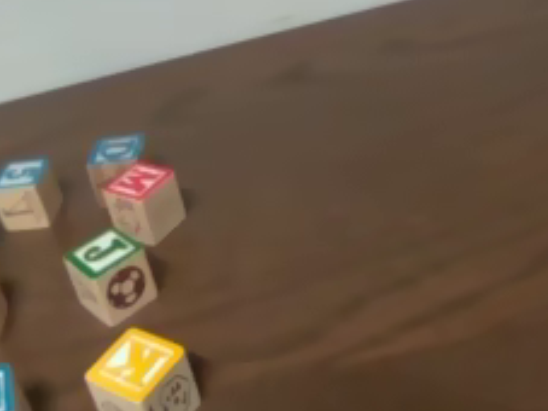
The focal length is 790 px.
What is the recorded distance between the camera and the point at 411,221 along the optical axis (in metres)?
0.397

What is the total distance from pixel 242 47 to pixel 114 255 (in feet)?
0.954

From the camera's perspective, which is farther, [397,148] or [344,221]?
[397,148]

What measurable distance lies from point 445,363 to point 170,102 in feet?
0.987

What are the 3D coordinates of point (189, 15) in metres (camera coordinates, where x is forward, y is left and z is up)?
(0.605, 0.067, 0.148)

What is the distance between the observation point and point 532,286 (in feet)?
1.140

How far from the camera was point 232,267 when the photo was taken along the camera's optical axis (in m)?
0.389

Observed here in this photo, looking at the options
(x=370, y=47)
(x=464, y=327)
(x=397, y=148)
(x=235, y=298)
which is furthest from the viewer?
(x=370, y=47)

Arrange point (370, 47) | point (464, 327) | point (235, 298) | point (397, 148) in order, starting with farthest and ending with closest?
point (370, 47)
point (397, 148)
point (235, 298)
point (464, 327)

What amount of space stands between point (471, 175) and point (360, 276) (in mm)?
95

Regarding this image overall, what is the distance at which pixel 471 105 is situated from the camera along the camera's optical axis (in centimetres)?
48.0

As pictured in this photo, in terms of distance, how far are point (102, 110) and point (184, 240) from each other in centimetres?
19.0

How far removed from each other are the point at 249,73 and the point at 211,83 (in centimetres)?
2.9

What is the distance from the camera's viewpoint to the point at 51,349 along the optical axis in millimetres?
360

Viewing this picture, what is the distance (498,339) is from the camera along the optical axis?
0.326 m

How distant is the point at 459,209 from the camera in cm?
39.8

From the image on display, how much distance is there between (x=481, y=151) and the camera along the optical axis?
0.437 metres

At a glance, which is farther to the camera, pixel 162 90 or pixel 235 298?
pixel 162 90

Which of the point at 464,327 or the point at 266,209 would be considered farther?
the point at 266,209

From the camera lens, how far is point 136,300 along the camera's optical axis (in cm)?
37.0

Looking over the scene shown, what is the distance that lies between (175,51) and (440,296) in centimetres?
34.6

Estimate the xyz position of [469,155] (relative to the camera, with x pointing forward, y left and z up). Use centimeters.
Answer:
(43.5, -10.2, 2.7)

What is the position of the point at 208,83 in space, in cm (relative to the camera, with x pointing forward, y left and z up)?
(56.5, 4.8, 8.8)
